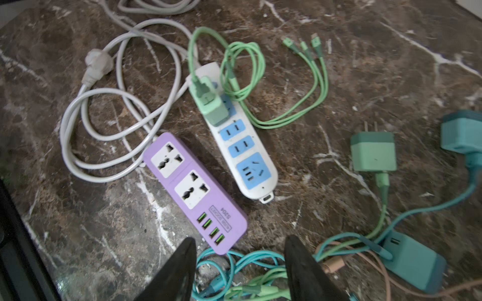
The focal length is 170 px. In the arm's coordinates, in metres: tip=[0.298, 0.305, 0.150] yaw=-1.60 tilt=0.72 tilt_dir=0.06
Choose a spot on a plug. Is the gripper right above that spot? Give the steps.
Plug: at (419, 266)
Where the gripper would land: (246, 218)
Error right in the picture ≈ 0.183 m
Error up in the picture ≈ -0.045 m
Picture right, in the arm's axes = (cos(yaw), sin(yaw)) = (cos(-1.60), sin(-1.60)) = (-0.029, -1.000)
Picture up, in the arm's axes = (-sin(yaw), cos(yaw)) = (1.000, -0.029)
Move = error right × picture right + error up × picture up = 0.183 × (-0.029, -1.000) + (-0.045) × (1.000, -0.029) = (-0.050, -0.182) m
Goal = tip + move = (0.298, 0.305) + (-0.050, -0.182) = (0.248, 0.123) m
Length of the move = √((-0.050)² + (-0.182)²) = 0.189 m
Lined up (within 0.02 m)? 0.189 ≥ 0.02, so no
